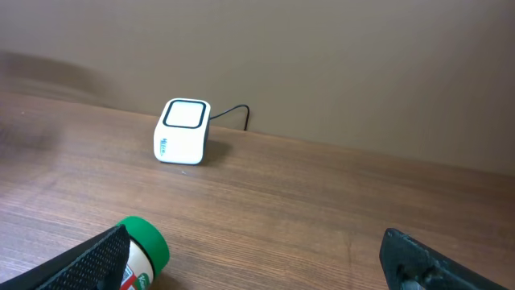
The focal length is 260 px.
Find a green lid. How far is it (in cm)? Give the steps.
Location: (143, 233)
Edges: (130, 216), (164, 265)
Span in pixels = sqrt((164 - 130)^2 + (265 - 216)^2) = 60 px
Real span ≈ 5.9 cm
Depth = focal length * real span / span in pixels = 260 * 5.9 / 60 = 25.6 cm
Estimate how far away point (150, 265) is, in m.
0.24
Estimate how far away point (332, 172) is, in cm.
50.6
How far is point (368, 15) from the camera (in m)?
0.49
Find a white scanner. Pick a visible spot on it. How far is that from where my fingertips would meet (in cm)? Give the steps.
Where the fingertips would meet: pixel (254, 240), depth ≈ 9.5 cm
White scanner: pixel (181, 132), depth ≈ 46.5 cm
Forward = object depth - fingertip depth = 46.5 - 9.5 = 37.0 cm
Right of the fingertips ≈ -13.1 cm
Down from the fingertips ≈ -5.6 cm
Straight-line distance = sqrt(forward^2 + right^2 + down^2) = sqrt(37.0^2 + (-13.1)^2 + (-5.6)^2) = 39.6 cm
